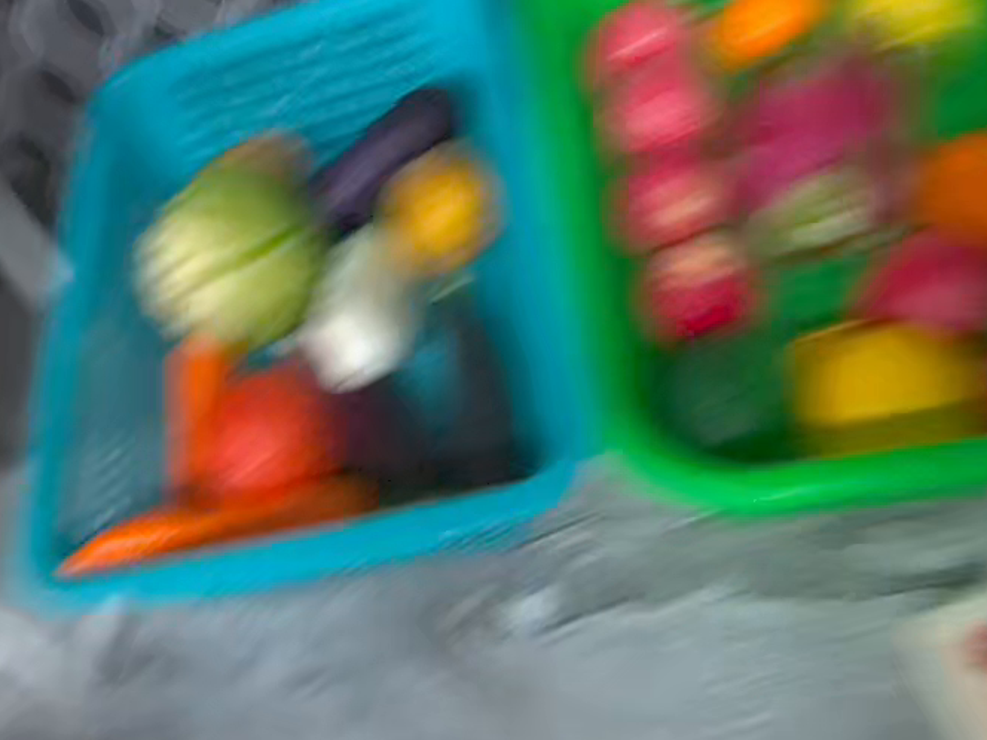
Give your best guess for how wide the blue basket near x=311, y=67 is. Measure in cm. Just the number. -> 27.4
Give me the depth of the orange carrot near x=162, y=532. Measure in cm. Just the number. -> 46.9
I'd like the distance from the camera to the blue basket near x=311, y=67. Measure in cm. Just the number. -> 64.1
